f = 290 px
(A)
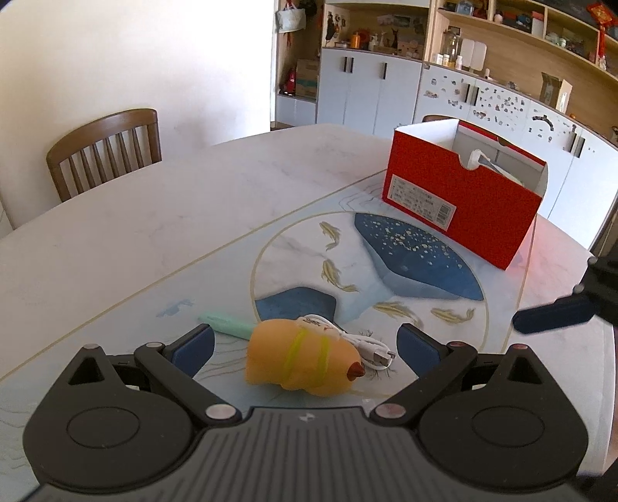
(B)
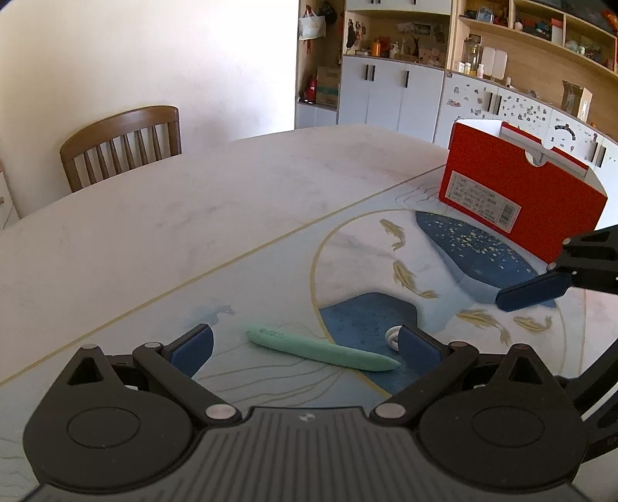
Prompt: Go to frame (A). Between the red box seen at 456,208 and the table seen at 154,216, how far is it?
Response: 38.6 centimeters

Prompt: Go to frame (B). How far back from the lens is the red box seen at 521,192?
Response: 25.4 centimeters

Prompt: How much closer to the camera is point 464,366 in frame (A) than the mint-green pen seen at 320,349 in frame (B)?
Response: 9.0 centimeters

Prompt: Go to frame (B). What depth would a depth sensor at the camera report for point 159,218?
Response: 28.3 centimeters

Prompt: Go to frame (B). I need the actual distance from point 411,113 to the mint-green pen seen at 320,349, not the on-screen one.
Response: 228.9 centimeters

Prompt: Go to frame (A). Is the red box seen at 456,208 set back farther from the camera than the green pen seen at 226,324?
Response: yes

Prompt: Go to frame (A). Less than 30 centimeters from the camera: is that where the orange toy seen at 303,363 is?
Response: yes

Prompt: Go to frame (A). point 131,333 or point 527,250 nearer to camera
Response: point 131,333

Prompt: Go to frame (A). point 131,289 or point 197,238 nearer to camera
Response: point 131,289

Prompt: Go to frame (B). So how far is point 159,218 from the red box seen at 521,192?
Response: 39.9 centimeters

